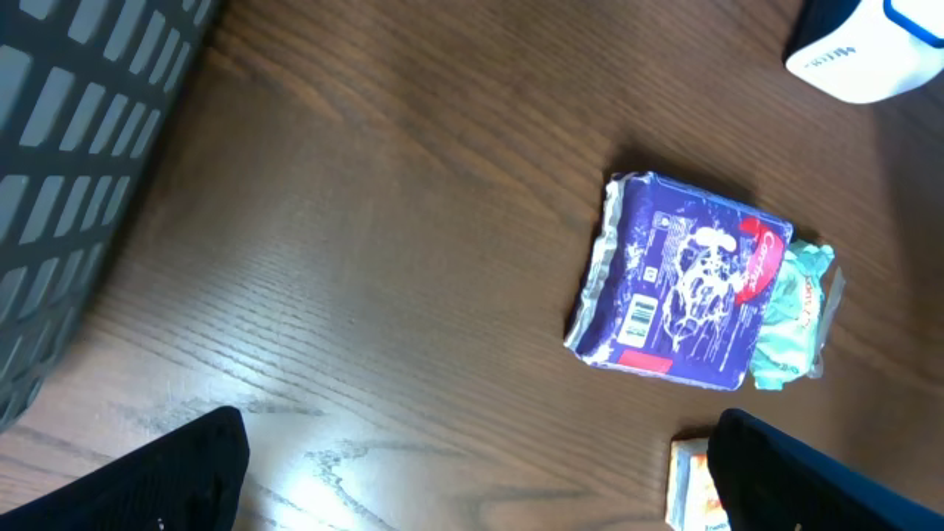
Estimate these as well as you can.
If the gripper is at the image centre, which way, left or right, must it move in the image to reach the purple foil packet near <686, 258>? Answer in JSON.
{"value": "right"}
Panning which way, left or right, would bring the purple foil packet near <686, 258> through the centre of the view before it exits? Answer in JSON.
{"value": "right"}
